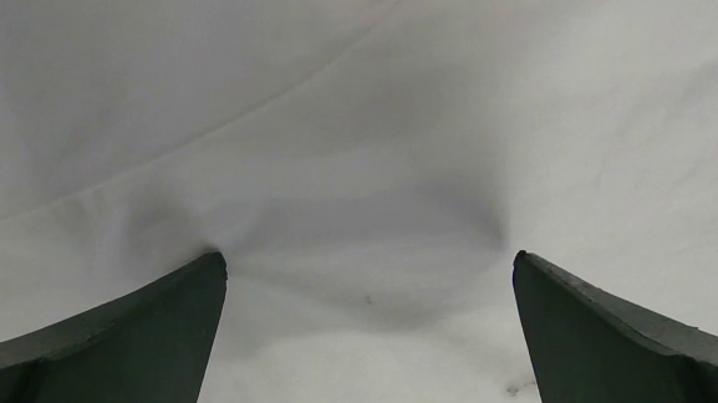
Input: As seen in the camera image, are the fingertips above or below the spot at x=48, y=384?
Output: Above
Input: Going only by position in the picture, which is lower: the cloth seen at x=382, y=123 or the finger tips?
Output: The finger tips
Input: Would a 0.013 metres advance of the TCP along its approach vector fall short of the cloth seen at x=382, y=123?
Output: Yes
